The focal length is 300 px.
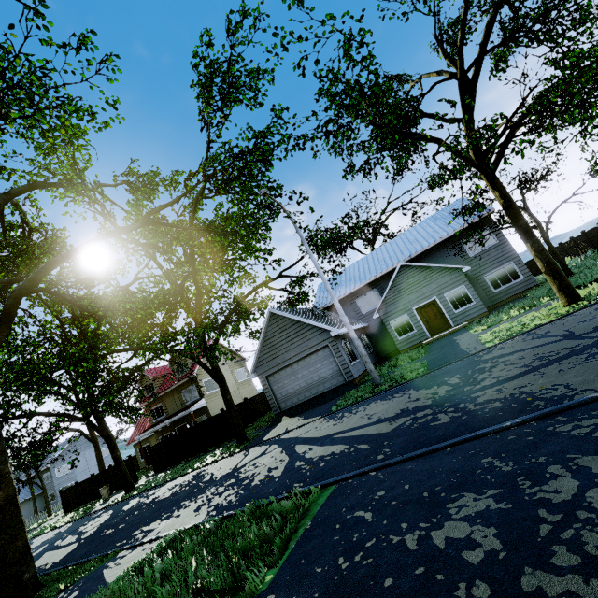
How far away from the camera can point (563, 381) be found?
518 cm

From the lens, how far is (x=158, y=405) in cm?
3077

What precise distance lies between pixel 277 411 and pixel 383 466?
48.9ft

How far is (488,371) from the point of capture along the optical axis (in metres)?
7.89

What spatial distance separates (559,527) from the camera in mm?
2389

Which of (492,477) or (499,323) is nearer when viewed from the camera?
(492,477)

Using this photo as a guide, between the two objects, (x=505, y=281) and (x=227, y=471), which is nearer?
(x=227, y=471)

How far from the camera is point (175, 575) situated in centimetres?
448

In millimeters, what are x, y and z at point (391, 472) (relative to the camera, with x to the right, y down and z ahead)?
(1538, 2867, 4945)

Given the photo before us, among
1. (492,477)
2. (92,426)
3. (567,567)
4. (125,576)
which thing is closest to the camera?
(567,567)

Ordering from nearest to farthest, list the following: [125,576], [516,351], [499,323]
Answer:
[125,576] < [516,351] < [499,323]

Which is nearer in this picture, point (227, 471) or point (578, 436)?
point (578, 436)

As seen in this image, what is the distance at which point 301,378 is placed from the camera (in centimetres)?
1875

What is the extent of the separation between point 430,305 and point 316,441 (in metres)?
14.3

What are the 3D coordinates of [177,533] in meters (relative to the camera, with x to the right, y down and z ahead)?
(-2.93, 5.67, 7.24)

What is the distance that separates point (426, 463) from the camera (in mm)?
4648

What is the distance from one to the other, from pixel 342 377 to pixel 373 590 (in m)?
15.3

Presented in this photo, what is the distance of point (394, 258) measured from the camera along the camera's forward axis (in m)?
24.7

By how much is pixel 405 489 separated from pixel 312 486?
2420 millimetres

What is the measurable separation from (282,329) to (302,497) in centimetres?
1397

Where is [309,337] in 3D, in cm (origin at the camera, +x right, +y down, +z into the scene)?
(66, 239, 1845)

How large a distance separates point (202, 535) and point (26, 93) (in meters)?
13.2

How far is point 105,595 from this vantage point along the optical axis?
16.1 ft
